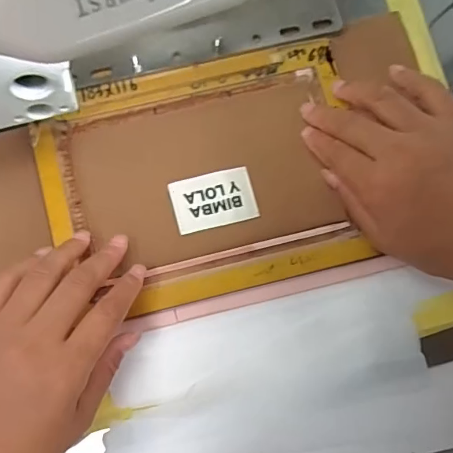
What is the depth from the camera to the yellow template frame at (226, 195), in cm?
30.1
